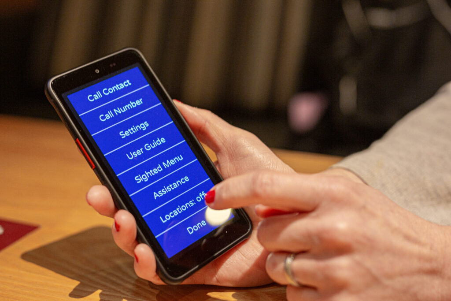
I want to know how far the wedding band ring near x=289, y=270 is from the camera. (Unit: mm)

300mm.

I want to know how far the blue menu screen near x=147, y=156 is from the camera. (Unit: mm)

361mm.

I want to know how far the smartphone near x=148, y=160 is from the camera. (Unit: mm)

359mm.

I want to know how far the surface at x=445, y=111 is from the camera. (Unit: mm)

476mm.

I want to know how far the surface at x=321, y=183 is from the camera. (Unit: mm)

294mm.

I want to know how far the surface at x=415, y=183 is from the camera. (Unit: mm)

417mm.

